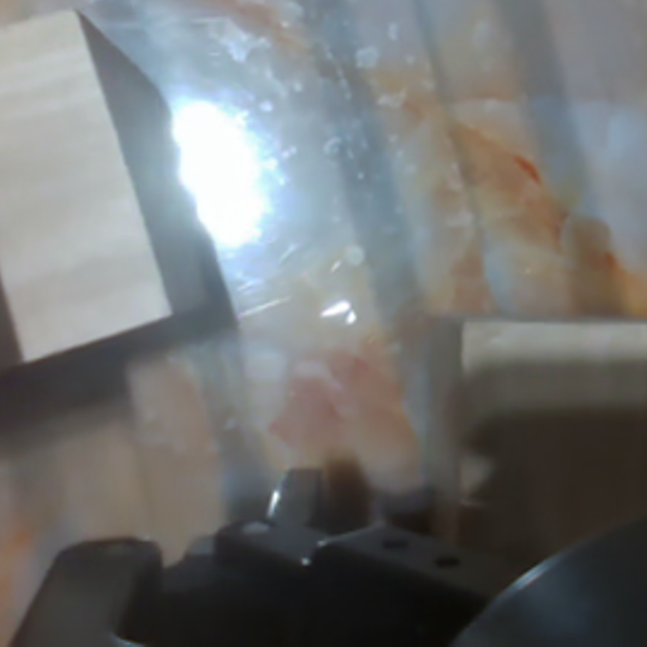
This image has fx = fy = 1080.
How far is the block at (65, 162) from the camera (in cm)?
19.5
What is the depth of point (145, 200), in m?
0.20
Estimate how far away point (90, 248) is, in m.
0.19
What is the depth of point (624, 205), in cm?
25.5
